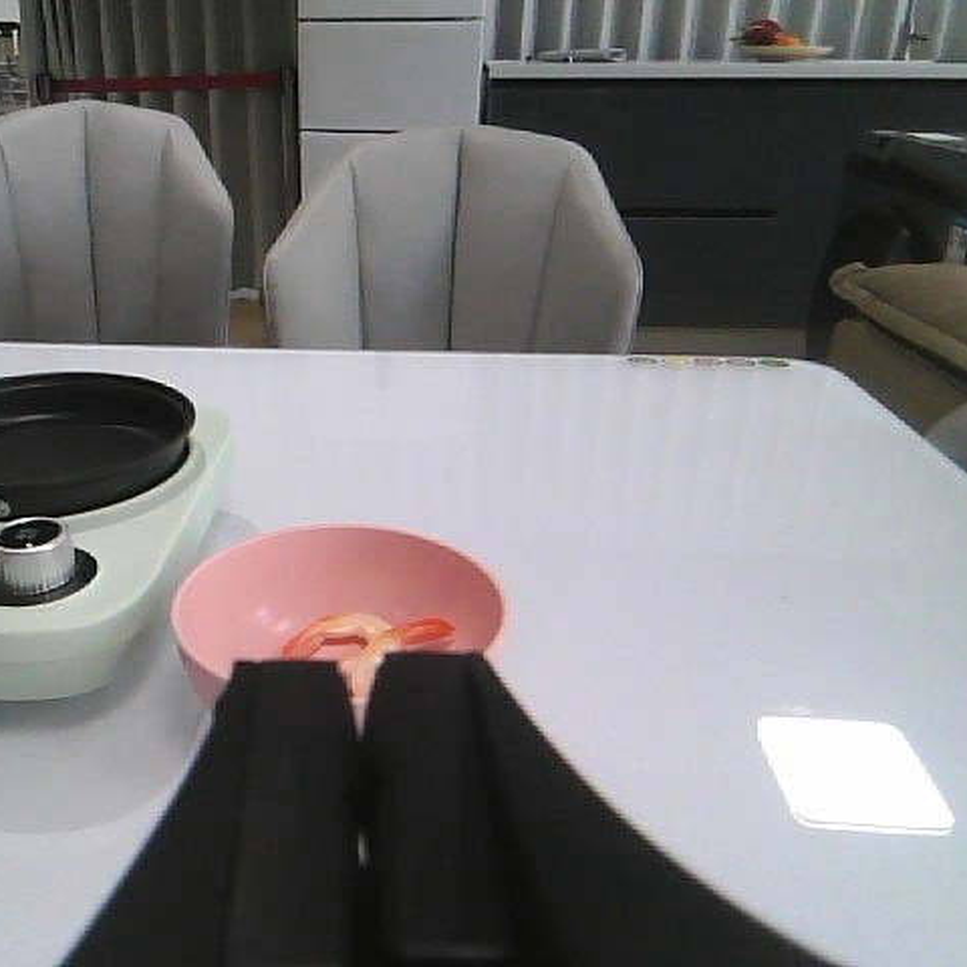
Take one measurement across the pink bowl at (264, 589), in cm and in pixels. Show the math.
Actual span ≈ 13.3 cm
Edges: (176, 632), (488, 570)
Apparent span = √((488 − 176)² + (632 − 570)²) = 318 px
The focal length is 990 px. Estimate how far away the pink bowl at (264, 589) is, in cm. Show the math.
Distance from the camera = focal length × actual span / apparent span = 990 × 13.3 / 318 = 41.4 cm
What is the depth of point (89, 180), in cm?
177.3
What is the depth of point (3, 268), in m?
1.712
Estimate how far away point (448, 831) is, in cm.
8.6
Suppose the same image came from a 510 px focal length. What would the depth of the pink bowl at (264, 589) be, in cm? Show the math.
Distance from the camera = focal length × actual span / apparent span = 510 × 13.3 / 318 = 21.3 cm
